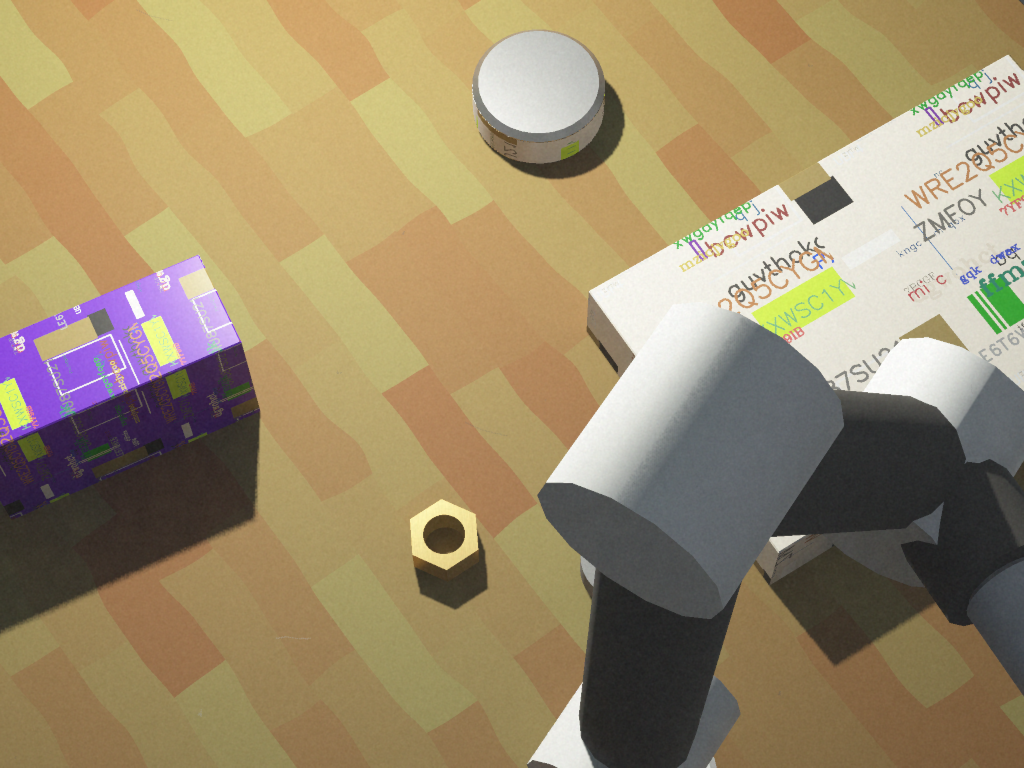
Input: Looking at the can, how wide is it in cm? A rough figure will do.
Output: 8 cm
Input: Please work out how wide the nut is. Give it in cm. A rough figure will do.
Output: 4 cm
Input: From the nut seen at column 438, row 520, how far is the can seen at column 538, row 96 in cm? A rough figure will do.
Output: 29 cm
Input: What's the distance from my viewpoint to the nut in cm? A rough figure will do.
Output: 127 cm
Input: Can you tell how far the can is from the camera in cm? A rough figure will do.
Output: 137 cm
